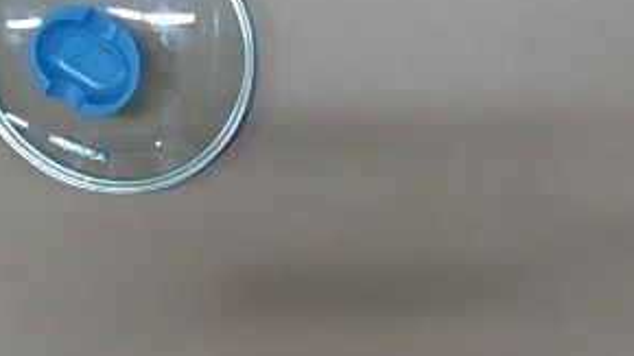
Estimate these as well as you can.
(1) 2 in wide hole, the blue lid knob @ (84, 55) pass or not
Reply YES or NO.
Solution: NO
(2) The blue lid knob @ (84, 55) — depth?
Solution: 47.3 cm
